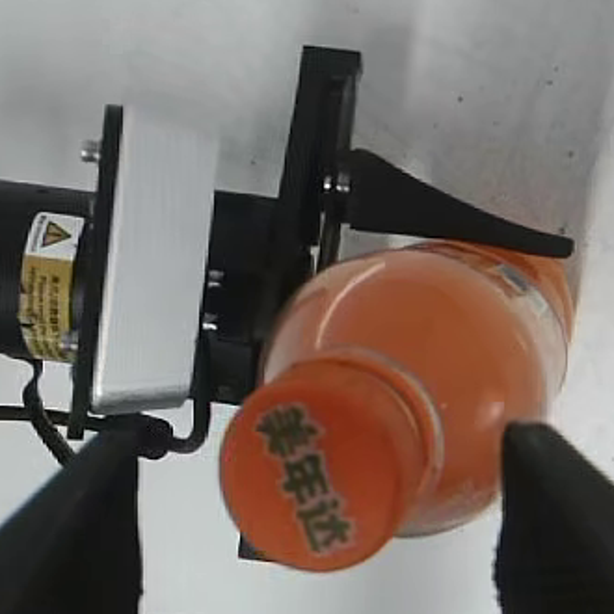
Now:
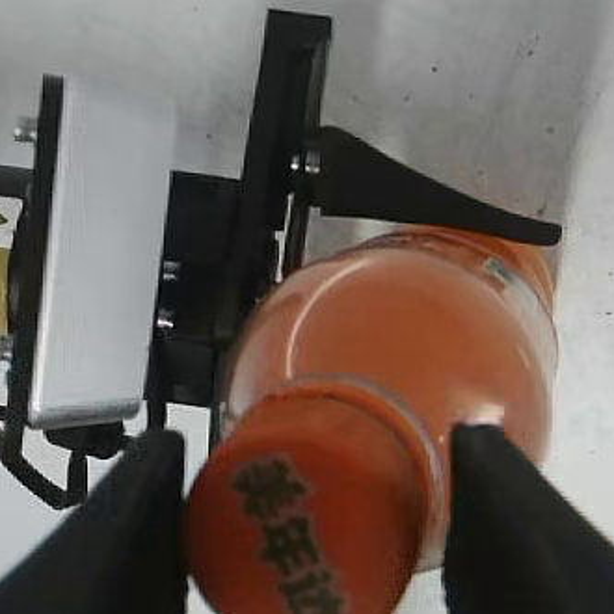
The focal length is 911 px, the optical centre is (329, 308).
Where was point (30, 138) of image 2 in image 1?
[94, 159]
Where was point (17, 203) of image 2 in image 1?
[79, 221]
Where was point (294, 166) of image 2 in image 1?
[327, 186]
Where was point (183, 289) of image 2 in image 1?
[226, 295]
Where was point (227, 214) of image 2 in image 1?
[266, 230]
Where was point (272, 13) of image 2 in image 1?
[307, 50]
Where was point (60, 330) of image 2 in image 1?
[117, 328]
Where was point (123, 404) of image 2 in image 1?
[173, 391]
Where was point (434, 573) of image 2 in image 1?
[463, 576]
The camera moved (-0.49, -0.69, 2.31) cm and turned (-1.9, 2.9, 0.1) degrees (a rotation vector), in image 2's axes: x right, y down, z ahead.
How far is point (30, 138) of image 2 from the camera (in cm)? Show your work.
In image 1: (94, 159)
Lens distortion: small
Without the rotation = (94, 159) rotated by (1.9, -2.9, -0.1) degrees = (42, 126)
Shift in x = 42 - 30 = 12 px
Pixels from centre = 42 - 329 = -287 px
Depth = (focal length * move right - pixels from centre * move ahead) / shift = (911 * (-0.49) - (-287) * 2.31) / 12 = (-446.39 - (-662.97)) / 12 = 216.58 / 12 = 18.0 cm
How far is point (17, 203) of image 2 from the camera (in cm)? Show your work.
In image 1: (79, 221)
Lens distortion: small
Without the rotation = (79, 221) rotated by (1.9, -2.9, -0.1) degrees = (27, 189)
Shift in y = 189 - 203 = -14 px
Pixels from centre = 189 - 308 = -119 px
Depth = (focal length * move down - pixels from centre * move ahead) / shift = (911 * (-0.69) - (-119) * 2.31) / (-14) = (-628.59 - (-274.89)) / (-14) = -353.7 / (-14) = 25.3 cm
